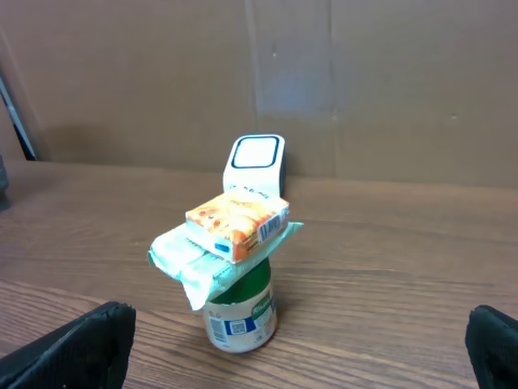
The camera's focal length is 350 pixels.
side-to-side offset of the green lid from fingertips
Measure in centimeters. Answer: left by 4.1
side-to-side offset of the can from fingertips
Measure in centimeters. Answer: left by 5.1
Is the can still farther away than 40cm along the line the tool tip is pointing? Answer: No.
